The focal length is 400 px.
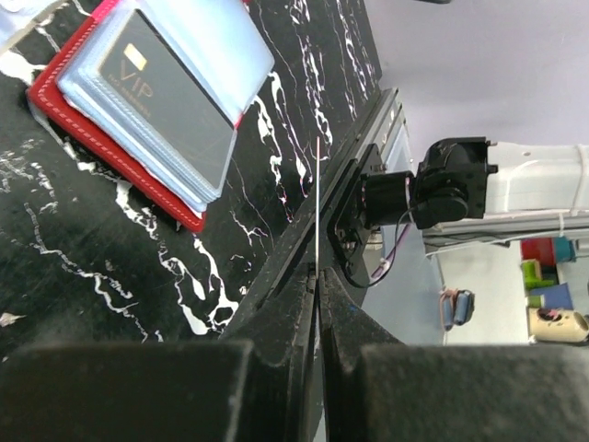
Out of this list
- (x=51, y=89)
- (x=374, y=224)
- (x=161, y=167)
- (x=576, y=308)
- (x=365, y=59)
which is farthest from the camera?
(x=576, y=308)

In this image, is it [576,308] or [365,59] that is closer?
[365,59]

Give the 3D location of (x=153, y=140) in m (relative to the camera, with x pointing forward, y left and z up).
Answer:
(0.199, 0.068, 0.039)

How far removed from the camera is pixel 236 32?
0.257m

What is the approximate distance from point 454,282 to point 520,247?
2.091ft

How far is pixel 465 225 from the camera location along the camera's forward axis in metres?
0.749

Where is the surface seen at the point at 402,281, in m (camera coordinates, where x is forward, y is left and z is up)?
(0.617, -0.171, -0.095)

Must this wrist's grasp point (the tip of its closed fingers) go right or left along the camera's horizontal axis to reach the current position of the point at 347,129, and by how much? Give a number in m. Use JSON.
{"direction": "right", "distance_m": 0.056}

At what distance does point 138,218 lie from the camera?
0.683ft

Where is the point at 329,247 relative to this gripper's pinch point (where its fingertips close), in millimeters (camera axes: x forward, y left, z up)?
(253, -27, -7)

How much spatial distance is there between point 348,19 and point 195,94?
36.1cm

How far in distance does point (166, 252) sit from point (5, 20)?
12.0 centimetres

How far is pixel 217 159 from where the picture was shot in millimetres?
240

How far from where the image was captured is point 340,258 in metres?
0.419

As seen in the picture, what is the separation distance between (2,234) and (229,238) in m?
0.132

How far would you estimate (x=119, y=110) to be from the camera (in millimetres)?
183

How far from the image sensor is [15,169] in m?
0.161

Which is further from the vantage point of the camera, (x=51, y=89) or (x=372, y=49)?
(x=372, y=49)

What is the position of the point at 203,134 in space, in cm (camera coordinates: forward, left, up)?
(23.2, 5.1, 4.9)

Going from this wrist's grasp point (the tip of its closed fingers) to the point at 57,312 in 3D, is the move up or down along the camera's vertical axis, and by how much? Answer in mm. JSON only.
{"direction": "down", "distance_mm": 19}

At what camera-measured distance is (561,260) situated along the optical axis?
9.358 ft

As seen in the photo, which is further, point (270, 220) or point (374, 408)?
point (270, 220)

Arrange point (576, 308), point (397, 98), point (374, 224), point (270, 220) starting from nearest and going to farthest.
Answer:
point (270, 220)
point (374, 224)
point (397, 98)
point (576, 308)

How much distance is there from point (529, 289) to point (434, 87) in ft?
8.840

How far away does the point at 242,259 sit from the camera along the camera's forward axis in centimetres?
27.9

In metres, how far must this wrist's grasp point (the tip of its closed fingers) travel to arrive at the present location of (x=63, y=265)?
0.108

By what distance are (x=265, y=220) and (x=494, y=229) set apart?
0.573 meters
